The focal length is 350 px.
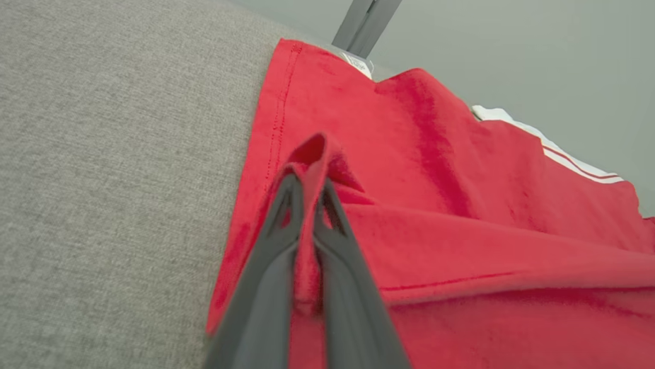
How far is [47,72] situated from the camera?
0.484 ft

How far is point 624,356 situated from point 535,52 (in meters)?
0.61

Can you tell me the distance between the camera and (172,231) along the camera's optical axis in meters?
0.13

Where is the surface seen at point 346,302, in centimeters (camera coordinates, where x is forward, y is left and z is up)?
(6.9, -0.4, -2.3)

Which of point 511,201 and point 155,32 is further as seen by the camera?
point 511,201

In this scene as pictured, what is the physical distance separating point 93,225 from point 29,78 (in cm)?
8.5

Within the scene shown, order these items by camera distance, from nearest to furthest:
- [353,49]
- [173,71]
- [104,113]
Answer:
[104,113] < [173,71] < [353,49]

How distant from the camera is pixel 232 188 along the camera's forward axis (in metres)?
0.16

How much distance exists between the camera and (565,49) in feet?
2.10

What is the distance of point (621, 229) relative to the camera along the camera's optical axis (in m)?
0.31

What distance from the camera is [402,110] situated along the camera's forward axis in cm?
26.9

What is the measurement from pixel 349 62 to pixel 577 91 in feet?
2.11

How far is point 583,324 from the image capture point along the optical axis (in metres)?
0.18

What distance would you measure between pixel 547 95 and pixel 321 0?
49.5cm

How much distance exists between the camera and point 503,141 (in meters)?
0.28

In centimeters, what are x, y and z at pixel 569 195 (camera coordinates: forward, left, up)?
(30.5, -20.5, -0.9)

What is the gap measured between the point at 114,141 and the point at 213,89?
0.07 metres

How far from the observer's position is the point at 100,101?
15.2 centimetres

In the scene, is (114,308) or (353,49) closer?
(114,308)

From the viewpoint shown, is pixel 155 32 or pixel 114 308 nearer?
pixel 114 308

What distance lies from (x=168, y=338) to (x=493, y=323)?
0.447 ft

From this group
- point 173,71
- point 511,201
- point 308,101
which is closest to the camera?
point 173,71

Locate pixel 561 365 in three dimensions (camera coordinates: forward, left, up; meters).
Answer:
(0.170, -0.109, -0.084)
